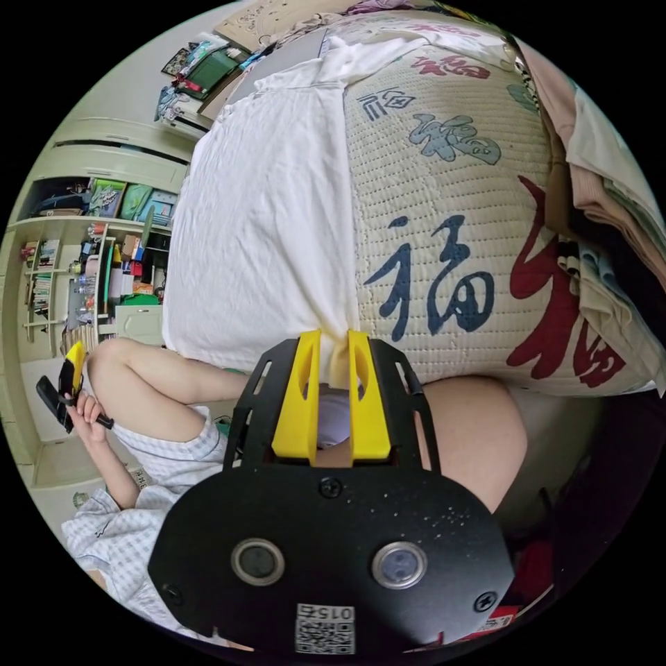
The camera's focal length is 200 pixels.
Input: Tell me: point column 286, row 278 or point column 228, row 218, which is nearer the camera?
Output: point column 286, row 278
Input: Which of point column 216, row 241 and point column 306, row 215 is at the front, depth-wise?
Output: point column 306, row 215
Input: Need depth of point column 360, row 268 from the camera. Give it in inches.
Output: 6.3 inches
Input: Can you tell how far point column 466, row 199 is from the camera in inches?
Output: 4.3 inches
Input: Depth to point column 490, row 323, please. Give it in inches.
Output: 4.6 inches
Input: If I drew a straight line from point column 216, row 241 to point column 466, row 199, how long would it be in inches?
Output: 12.9 inches
